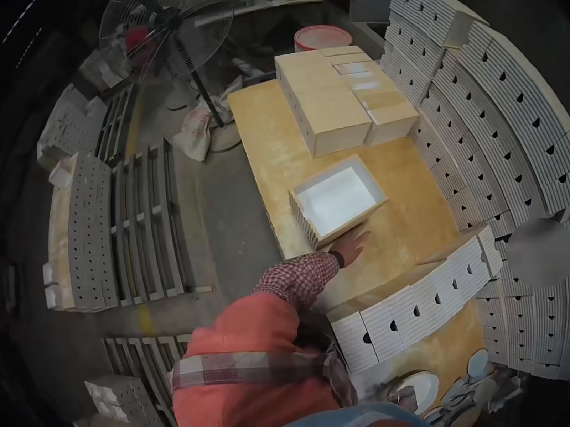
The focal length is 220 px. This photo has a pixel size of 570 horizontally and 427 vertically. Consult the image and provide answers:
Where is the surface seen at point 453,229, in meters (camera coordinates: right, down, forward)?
(0.576, 0.062, 0.588)

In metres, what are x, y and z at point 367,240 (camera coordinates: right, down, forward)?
(0.239, 0.079, 0.604)

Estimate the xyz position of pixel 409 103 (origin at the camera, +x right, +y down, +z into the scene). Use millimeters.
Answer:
(441, -383, 611)

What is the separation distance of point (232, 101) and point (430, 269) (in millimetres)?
953

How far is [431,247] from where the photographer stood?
1.932 feet

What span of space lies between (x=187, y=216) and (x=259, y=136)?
36.69 inches

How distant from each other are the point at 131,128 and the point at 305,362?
2.20 metres

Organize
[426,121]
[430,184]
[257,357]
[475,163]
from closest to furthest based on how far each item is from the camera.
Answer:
[257,357]
[475,163]
[426,121]
[430,184]

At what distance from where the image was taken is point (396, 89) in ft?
2.05

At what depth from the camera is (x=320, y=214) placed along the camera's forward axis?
54.1 centimetres

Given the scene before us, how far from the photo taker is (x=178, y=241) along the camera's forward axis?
4.447 ft

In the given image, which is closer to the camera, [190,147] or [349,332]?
[349,332]

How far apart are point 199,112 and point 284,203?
1.19m

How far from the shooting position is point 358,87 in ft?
2.09

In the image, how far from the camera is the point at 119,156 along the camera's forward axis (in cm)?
148.7

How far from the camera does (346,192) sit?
56.1cm

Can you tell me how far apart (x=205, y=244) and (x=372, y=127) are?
1.16m

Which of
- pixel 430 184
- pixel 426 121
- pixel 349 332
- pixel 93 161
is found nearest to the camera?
pixel 349 332

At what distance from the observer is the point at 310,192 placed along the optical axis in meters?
0.52

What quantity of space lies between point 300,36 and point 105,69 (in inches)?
98.59

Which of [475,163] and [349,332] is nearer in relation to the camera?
[349,332]

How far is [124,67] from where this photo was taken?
165.9cm
